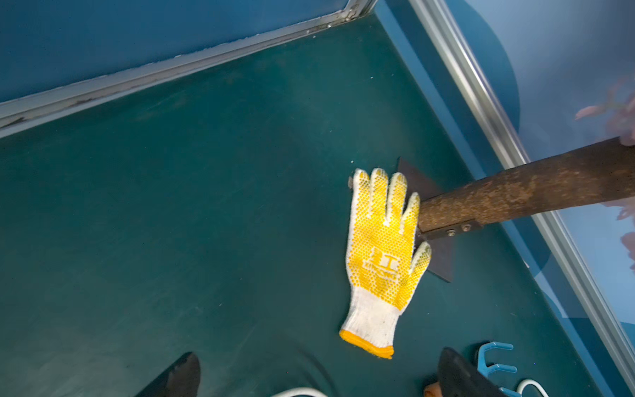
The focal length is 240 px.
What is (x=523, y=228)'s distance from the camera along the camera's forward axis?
18.55 inches

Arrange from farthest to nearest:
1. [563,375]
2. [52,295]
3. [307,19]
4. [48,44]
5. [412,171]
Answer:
[563,375] → [307,19] → [412,171] → [48,44] → [52,295]

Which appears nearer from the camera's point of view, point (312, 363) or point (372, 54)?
point (312, 363)

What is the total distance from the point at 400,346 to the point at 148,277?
0.922 ft

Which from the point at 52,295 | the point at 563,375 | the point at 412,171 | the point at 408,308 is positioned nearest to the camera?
the point at 52,295

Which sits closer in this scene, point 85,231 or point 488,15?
point 85,231

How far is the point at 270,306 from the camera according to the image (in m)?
0.22

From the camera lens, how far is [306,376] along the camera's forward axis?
22.0 cm

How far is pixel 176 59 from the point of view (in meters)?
0.27

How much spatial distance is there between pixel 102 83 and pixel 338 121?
249 mm

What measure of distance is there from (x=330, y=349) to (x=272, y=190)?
0.553 ft

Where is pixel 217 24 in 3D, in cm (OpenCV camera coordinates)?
(-11.3, -18.3, 28.7)

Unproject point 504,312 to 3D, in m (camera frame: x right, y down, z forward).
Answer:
(0.332, 0.189, 0.406)

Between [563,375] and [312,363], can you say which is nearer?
[312,363]

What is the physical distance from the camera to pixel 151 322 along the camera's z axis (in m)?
0.18

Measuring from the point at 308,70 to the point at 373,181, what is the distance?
16.5 centimetres

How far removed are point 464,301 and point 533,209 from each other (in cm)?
18.2

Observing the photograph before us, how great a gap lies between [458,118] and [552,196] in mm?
260

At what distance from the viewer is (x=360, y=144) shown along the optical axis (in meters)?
0.34

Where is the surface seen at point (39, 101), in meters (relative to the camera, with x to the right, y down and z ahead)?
(-0.221, -0.072, 0.197)

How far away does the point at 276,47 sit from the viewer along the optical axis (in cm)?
32.0

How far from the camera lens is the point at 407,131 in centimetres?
40.9

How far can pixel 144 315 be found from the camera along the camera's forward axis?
17.8 cm
